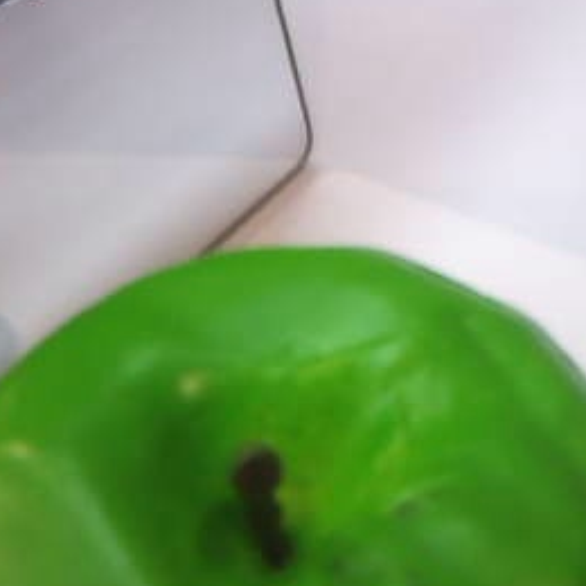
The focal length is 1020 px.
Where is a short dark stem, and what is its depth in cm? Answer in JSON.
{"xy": [258, 474], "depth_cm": 9.1}
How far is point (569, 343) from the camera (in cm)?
18.9
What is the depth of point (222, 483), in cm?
9.3
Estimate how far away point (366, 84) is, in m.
0.245
